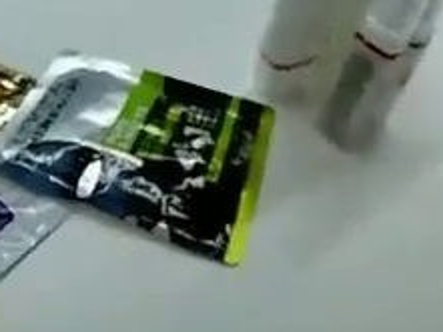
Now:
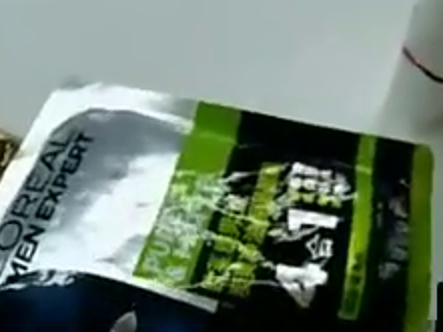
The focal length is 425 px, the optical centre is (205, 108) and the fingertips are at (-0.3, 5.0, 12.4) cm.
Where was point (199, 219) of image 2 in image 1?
[137, 125]
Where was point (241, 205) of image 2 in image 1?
[160, 121]
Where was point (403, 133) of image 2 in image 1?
[261, 98]
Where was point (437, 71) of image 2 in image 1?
[275, 61]
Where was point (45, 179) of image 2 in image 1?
[52, 99]
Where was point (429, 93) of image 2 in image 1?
[276, 76]
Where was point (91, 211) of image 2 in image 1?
[80, 114]
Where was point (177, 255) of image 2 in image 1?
[124, 138]
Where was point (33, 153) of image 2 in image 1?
[45, 86]
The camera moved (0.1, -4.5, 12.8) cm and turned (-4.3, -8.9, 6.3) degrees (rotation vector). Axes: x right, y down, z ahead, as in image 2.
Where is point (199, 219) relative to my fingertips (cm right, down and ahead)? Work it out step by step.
Same point in image 1: (137, 125)
Lens distortion: small
Without the rotation = (137, 125) rotated by (4.3, 8.9, -6.3) degrees = (204, 97)
Shift in y = 97 - 219 = -122 px
Pixels from centre = 97 - 108 = -11 px
Depth = (focal length * move down - pixels from centre * move ahead) / shift = (425 * (-4.5) - (-11) * 12.8) / (-122) = (-1912.5 - (-140.8)) / (-122) = -1771.7 / (-122) = 14.5 cm
Right of the camera = (x - centre x) * depth / focal length = (199 - 205) * 14.5 / 425 = -0.2 cm
Down from the camera = (y - centre y) * depth / focal length = (219 - 108) * 14.5 / 425 = 3.8 cm
Offset = (right, down, depth) - fingertips = (-0.2, 3.8, 14.5) - (-0.3, 5.0, 12.4) = (0.1, -1.2, 2.1) cm
Between the fingers? no
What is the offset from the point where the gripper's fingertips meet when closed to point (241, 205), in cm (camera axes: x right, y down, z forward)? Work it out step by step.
Same point in image 1: (160, 121)
Lens distortion: small
Without the rotation = (160, 121) rotated by (4.3, 8.9, -6.3) degrees = (226, 90)
Shift in y = 90 - 205 = -115 px
Pixels from centre = 90 - 108 = -18 px
Depth = (focal length * move down - pixels from centre * move ahead) / shift = (425 * (-4.5) - (-18) * 12.8) / (-115) = (-1912.5 - (-230.4)) / (-115) = -1682.1 / (-115) = 14.6 cm
Right of the camera = (x - centre x) * depth / focal length = (241 - 205) * 14.6 / 425 = 1.2 cm
Down from the camera = (y - centre y) * depth / focal length = (205 - 108) * 14.6 / 425 = 3.3 cm
Offset = (right, down, depth) - fingertips = (1.2, 3.3, 14.6) - (-0.3, 5.0, 12.4) = (1.5, -1.7, 2.2) cm
Between the fingers? no
